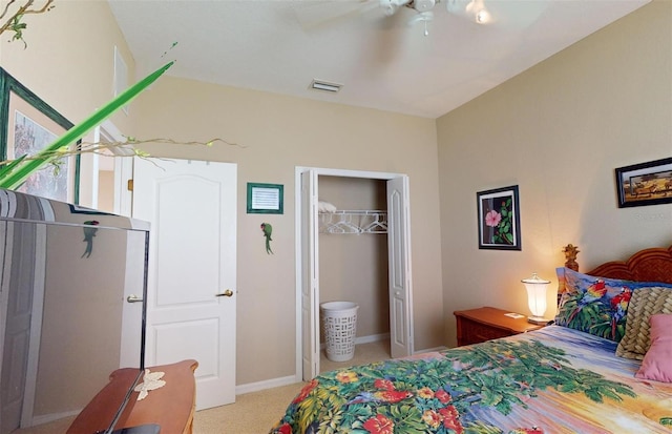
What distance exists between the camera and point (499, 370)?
5.12 feet

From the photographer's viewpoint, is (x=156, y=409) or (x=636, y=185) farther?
(x=636, y=185)

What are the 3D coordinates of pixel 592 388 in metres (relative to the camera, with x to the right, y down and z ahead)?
(1.10, 0.74, 1.36)

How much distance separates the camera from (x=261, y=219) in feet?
10.2

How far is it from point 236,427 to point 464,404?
6.22ft

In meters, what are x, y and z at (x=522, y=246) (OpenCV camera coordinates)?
(1.72, 0.27, 2.92)

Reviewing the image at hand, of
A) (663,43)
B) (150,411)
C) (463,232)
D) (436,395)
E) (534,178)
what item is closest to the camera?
(150,411)

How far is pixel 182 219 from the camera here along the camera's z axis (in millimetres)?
2730

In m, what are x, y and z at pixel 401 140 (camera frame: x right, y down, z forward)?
(0.79, -0.93, 3.83)

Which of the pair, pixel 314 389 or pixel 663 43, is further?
pixel 663 43

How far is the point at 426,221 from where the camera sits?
12.8ft

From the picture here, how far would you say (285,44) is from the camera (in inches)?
97.0

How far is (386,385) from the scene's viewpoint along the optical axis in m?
1.44

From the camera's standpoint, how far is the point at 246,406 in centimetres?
271

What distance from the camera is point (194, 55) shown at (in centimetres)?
258

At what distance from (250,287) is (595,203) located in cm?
296

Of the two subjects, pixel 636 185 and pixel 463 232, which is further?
pixel 463 232

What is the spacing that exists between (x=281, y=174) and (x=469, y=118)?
7.15ft

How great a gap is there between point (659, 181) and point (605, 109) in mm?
644

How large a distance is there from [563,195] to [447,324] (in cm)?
195

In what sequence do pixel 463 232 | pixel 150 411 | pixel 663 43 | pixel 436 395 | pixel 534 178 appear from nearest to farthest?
pixel 150 411 < pixel 436 395 < pixel 663 43 < pixel 534 178 < pixel 463 232

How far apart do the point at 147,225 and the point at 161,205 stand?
1497 mm

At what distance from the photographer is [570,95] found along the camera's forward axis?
8.39ft
